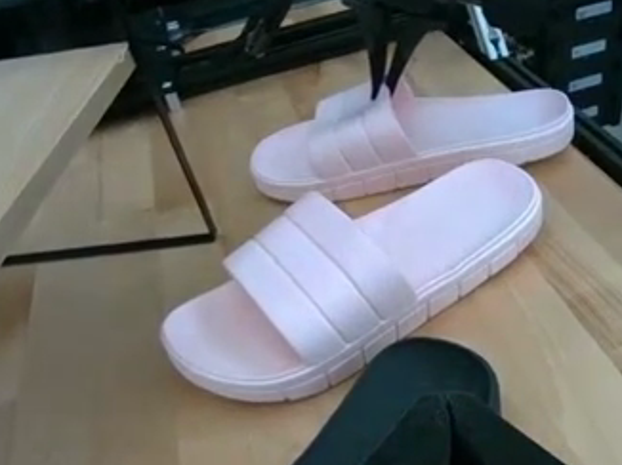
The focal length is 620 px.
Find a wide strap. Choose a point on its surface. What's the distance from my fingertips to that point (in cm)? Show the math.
Where the fingertips would meet: at (445, 426), depth ≈ 11.0 cm
Wide strap: at (327, 284), depth ≈ 33.3 cm
Forward = object depth − fingertip depth = 33.3 − 11.0 = 22.3 cm
Right of the fingertips ≈ -4.3 cm
Down from the fingertips ≈ -3.7 cm
Total distance = √(forward² + right² + down²) = √(22.3² + (-4.3)² + (-3.7)²) = 23.0 cm
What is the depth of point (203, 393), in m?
0.362
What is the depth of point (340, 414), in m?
0.304
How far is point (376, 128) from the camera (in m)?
0.452
